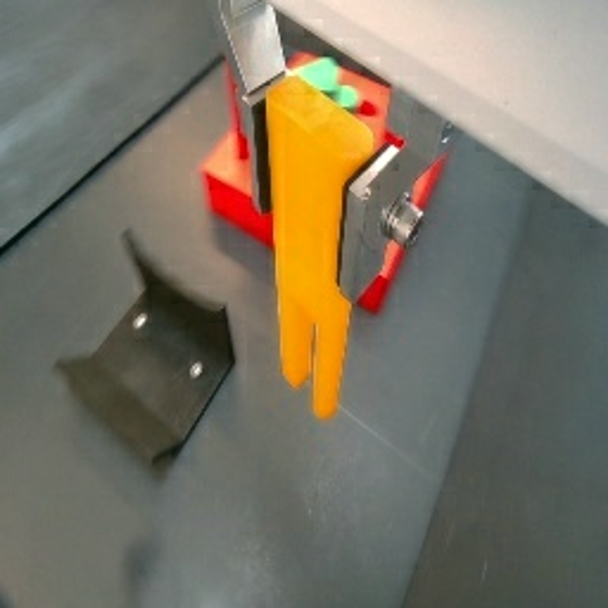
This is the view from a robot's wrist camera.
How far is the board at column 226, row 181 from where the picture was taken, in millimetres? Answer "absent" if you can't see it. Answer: 414
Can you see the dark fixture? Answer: Yes
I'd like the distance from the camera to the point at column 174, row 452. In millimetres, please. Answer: 333
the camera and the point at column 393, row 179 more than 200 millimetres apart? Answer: No
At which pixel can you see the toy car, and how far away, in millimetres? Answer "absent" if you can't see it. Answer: absent
